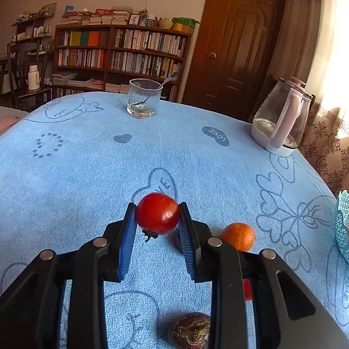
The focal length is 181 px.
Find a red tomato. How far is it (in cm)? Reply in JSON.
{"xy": [157, 213], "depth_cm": 10.3}
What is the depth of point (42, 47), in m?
1.83
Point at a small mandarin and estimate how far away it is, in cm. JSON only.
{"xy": [238, 236], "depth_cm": 16.4}
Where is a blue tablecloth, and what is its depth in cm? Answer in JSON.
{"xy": [71, 174], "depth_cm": 22.1}
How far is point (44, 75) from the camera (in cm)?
175.6
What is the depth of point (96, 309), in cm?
4.0
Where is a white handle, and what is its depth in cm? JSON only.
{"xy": [281, 119], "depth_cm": 32.9}
